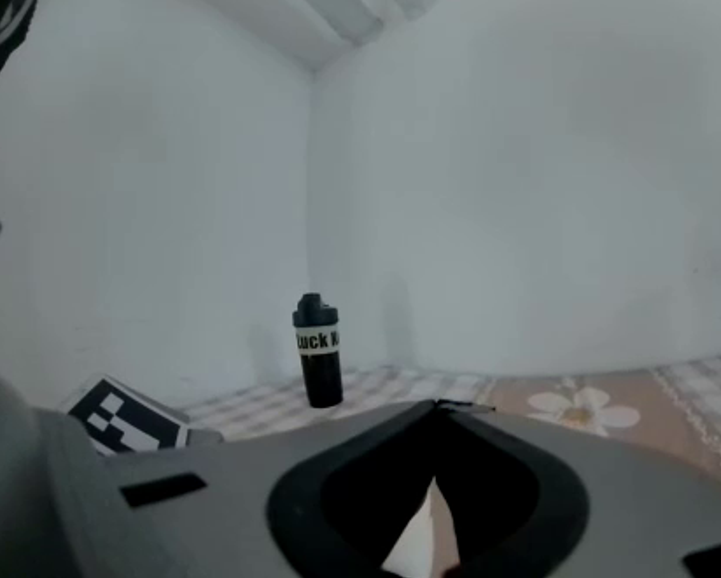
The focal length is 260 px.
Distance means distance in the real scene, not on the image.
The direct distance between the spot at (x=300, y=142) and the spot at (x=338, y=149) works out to 186 mm.
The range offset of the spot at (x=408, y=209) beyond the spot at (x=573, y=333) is 240 mm.
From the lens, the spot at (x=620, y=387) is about 284 mm away.
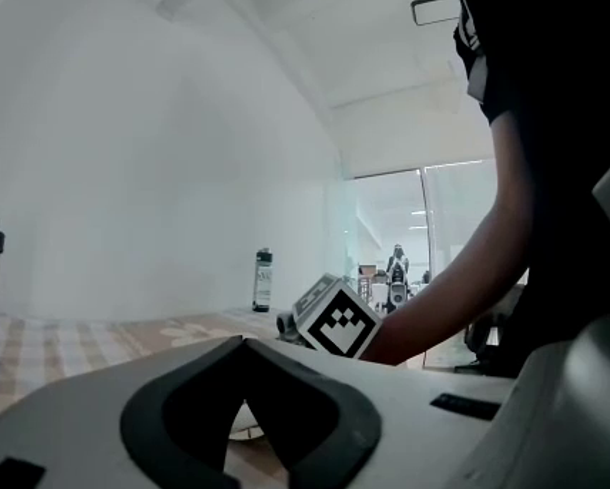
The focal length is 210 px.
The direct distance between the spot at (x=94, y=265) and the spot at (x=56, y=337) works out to 204 mm.
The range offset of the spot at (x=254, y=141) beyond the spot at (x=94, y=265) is 585 mm.
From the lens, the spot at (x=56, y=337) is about 211 mm away.
